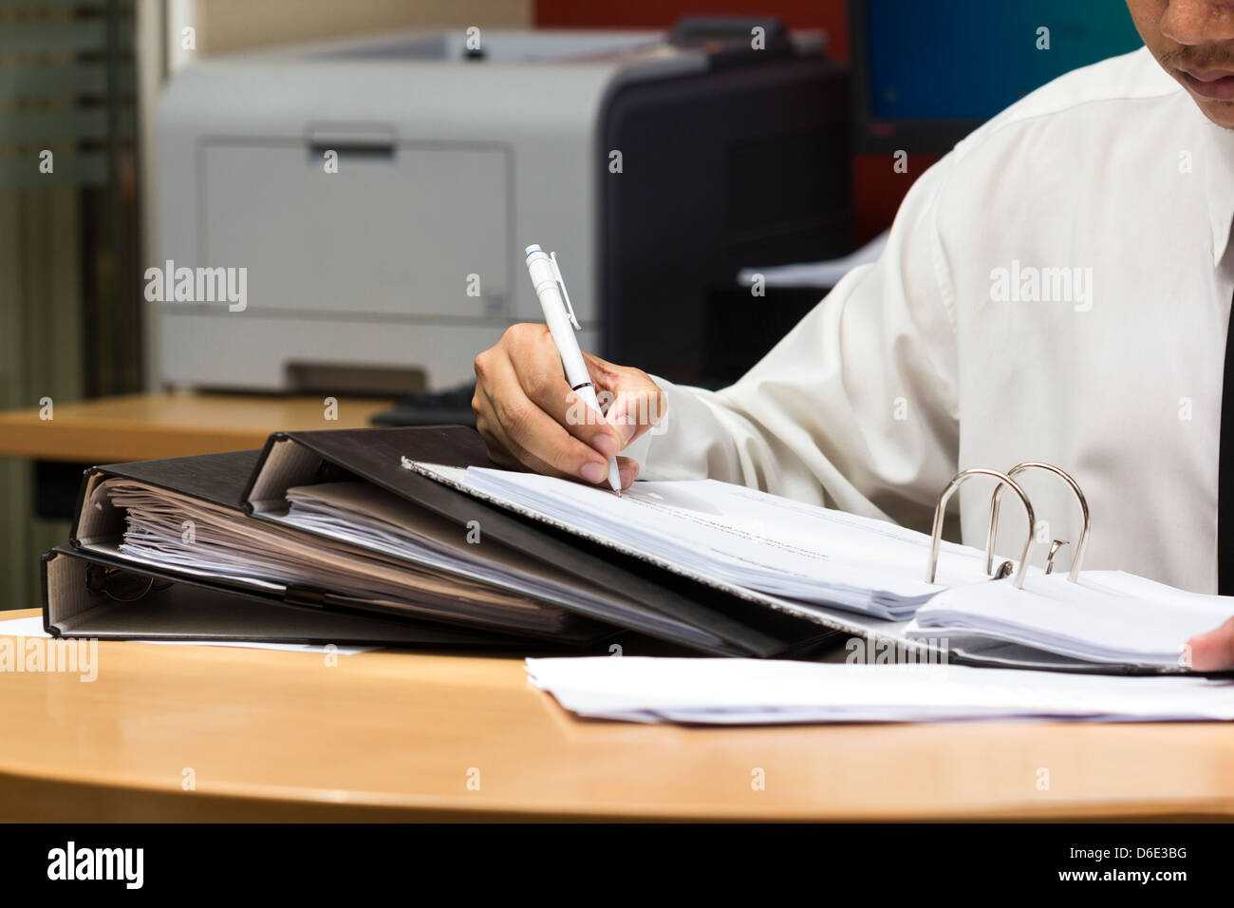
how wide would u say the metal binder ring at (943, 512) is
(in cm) 3.9 cm or so.
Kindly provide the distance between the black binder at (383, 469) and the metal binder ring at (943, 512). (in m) Close to 0.206 m.
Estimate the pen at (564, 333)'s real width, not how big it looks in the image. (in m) It measures about 0.012 m.
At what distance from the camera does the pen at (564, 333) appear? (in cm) Around 99.6 cm.
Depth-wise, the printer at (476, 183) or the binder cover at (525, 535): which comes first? Pretty sure it's the binder cover.
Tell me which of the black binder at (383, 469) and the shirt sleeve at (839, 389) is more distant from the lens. That would be the shirt sleeve.
